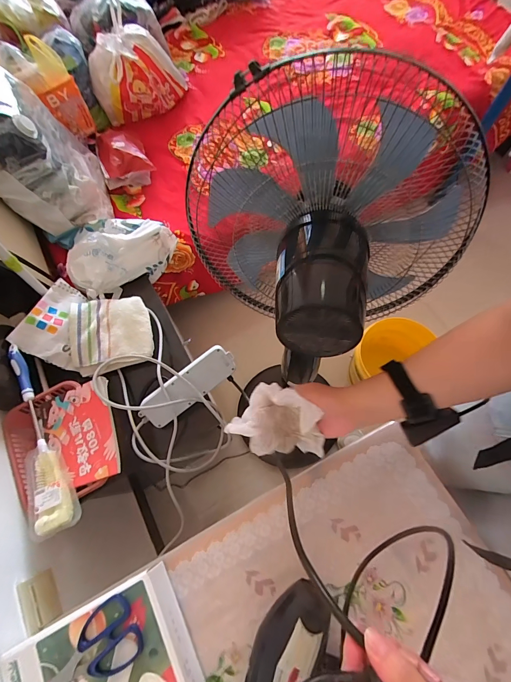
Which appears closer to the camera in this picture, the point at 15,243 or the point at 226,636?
the point at 226,636

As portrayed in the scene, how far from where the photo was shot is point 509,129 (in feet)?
4.280

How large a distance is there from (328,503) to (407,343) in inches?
30.22

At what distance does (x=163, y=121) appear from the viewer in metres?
1.206

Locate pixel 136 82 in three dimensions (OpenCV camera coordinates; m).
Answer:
(-0.390, -0.844, 1.068)

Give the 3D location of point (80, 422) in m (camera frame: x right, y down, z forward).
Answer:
(-0.354, 0.165, 0.661)

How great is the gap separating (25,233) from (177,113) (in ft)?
2.349

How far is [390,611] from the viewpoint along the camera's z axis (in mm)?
492

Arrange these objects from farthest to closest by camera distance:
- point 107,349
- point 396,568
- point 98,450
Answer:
point 107,349, point 98,450, point 396,568

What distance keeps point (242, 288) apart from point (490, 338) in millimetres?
385

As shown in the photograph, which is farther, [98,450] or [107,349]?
[107,349]

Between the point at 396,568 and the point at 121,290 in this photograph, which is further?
the point at 121,290

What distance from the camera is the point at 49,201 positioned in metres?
0.845

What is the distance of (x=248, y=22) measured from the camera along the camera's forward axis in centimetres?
136.7

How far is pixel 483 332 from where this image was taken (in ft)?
1.091

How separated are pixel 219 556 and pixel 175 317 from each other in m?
0.863

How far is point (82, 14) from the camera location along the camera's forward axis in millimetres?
1035

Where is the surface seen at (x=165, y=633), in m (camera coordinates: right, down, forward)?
(-0.124, 0.404, 0.451)

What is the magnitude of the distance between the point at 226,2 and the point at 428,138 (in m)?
1.592

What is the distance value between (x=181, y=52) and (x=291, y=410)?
149.7 cm

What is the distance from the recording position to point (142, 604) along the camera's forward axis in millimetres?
454

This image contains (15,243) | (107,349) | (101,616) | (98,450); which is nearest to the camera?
(101,616)

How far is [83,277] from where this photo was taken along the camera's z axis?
840mm
